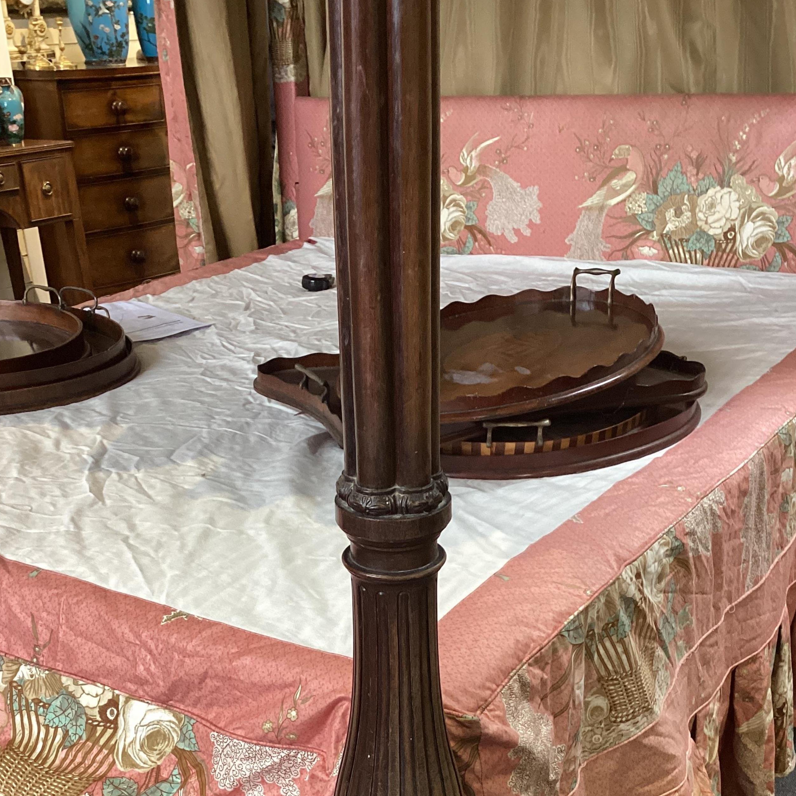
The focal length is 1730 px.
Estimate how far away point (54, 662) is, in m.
2.003
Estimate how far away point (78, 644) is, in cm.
198.0
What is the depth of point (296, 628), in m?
1.928
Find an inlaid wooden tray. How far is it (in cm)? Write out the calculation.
Location: (566, 441)
Opposite edges: (441, 462), (698, 420)
Span in the image = √((698 − 441)² + (462 − 420)²) = 260 px
Physical span ≈ 35.3 cm
Distance from the camera = focal length × physical span / span in the image = 1730 × 35.3 / 260 = 234.9 cm
